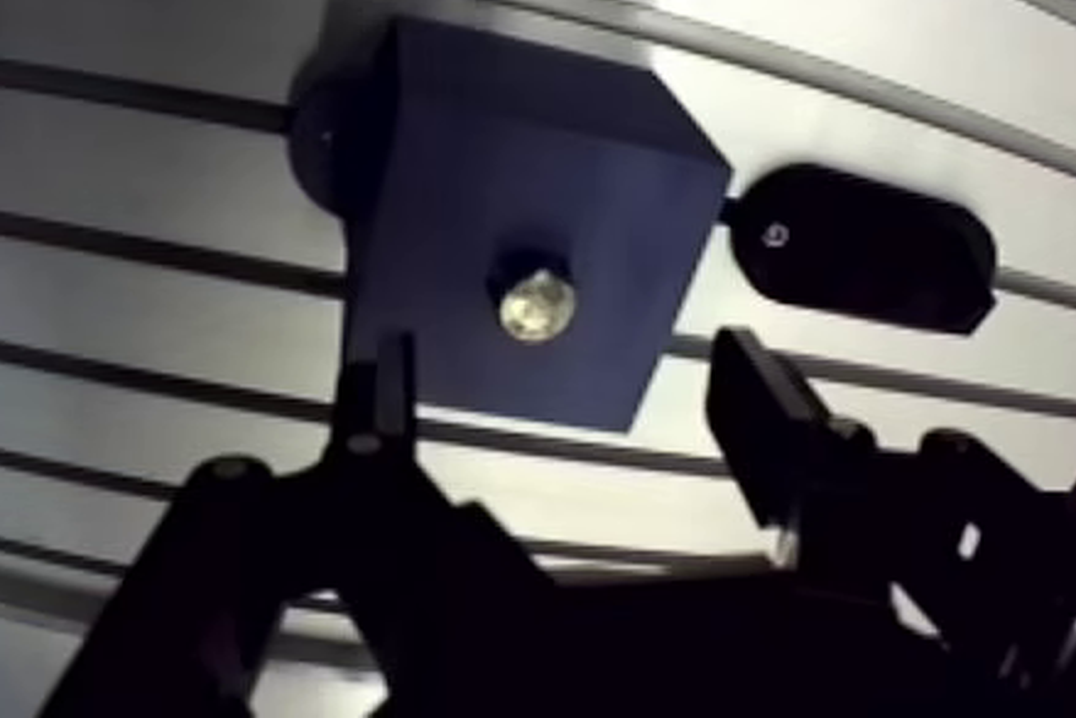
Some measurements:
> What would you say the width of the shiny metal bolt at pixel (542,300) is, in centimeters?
My estimate is 1.6 centimeters.
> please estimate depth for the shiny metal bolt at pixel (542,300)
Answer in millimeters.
203 millimeters, roughly.
